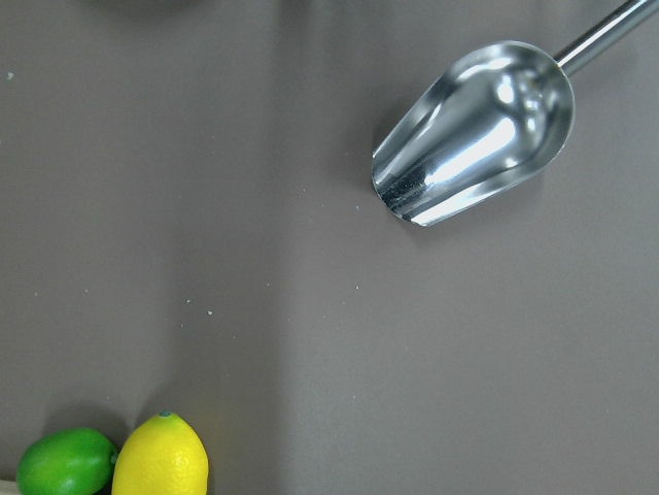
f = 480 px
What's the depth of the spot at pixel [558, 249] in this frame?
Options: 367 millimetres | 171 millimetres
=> 367 millimetres
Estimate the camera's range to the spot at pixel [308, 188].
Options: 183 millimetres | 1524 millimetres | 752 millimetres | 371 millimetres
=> 371 millimetres
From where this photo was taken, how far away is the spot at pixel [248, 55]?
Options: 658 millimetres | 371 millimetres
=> 371 millimetres
